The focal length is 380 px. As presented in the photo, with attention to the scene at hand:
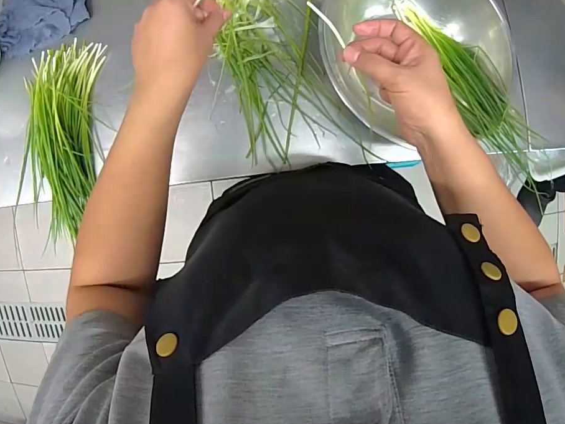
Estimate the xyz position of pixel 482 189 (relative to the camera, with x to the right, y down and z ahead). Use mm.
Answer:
(182, -19, 314)

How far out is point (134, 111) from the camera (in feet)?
1.085

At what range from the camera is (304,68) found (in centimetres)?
57.6

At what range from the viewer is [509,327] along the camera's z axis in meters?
0.189

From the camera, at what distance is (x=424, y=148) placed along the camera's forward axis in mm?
342

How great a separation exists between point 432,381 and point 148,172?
28.6cm

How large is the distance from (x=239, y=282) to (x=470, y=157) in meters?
0.234

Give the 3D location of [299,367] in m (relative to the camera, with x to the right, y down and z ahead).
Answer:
(0.009, 0.080, 0.186)

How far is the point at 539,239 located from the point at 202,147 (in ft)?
1.611

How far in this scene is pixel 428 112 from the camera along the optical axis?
12.14 inches

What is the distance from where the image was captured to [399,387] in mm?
174

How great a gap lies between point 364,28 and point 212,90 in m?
0.296

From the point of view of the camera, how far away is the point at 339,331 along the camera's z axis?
0.654 feet

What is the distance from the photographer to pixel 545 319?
0.667 ft

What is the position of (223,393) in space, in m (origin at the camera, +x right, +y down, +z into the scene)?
(-0.029, 0.093, 0.178)

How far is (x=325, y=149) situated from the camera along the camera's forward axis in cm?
59.1

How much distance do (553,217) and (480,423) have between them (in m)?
1.776
